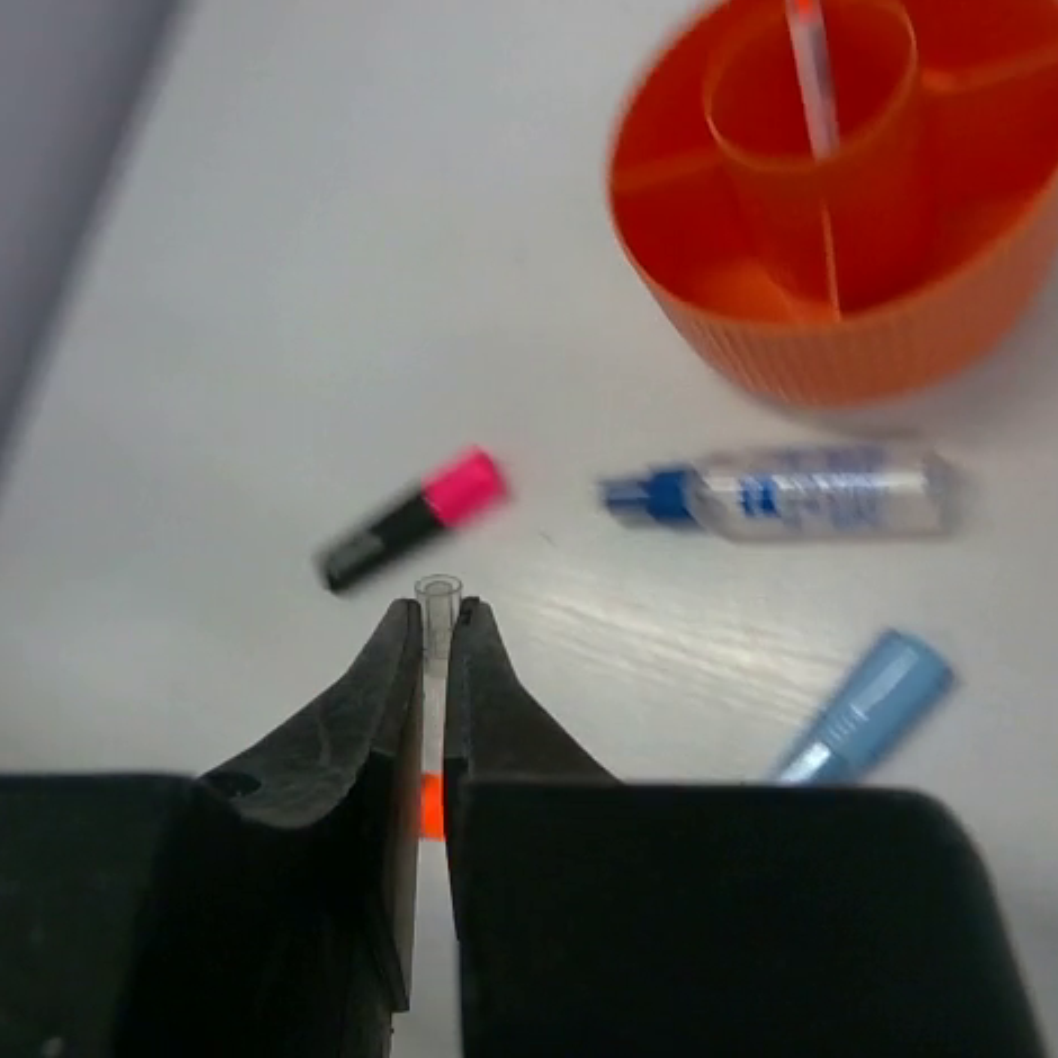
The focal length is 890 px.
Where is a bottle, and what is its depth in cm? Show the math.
Position in the image: (849, 489)
Edges: (602, 497), (951, 488)
Size in pixels = √((951 - 602)² + (497 - 488)²) = 349 px
True size ≈ 13.0 cm
Distance from the camera = focal length × true size / size in pixels = 890 × 13.0 / 349 = 33.2 cm
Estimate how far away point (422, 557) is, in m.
0.433
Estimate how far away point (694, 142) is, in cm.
33.6
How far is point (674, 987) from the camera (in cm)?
2.9
